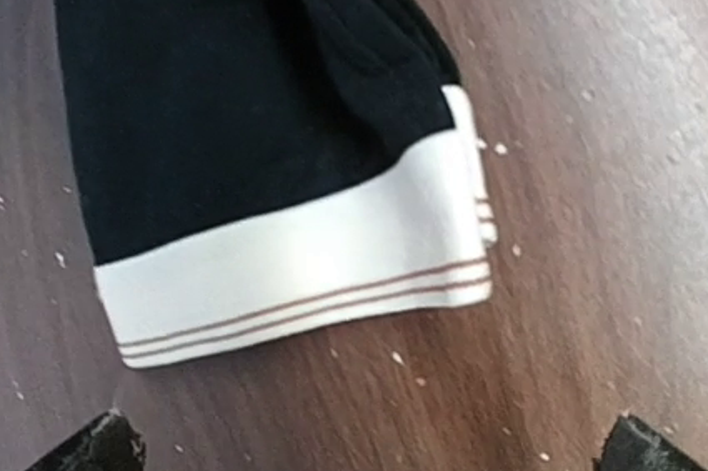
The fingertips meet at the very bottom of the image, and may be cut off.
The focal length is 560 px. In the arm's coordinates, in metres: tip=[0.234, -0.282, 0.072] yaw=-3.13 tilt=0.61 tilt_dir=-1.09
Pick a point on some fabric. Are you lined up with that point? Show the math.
Fabric: at (274, 133)
Going straight down, the gripper lands at: (433, 374)
Offset right in the picture ≈ -0.046 m
Offset up in the picture ≈ 0.072 m
Picture right, in the arm's axes = (cos(yaw), sin(yaw)) = (cos(-3.13), sin(-3.13)) = (-1.000, -0.012)
Picture up, in the arm's axes = (-sin(yaw), cos(yaw)) = (0.012, -1.000)
Move = offset right × picture right + offset up × picture up = -0.046 × (-1.000, -0.012) + 0.072 × (0.012, -1.000) = (0.047, -0.071) m
New position = tip + move = (0.234, -0.282) + (0.047, -0.071) = (0.281, -0.353) m
Length of the move = √(0.047² + (-0.071)²) = 0.085 m
Lined up (within 0.02 m)? 0.085 ≥ 0.02, so no
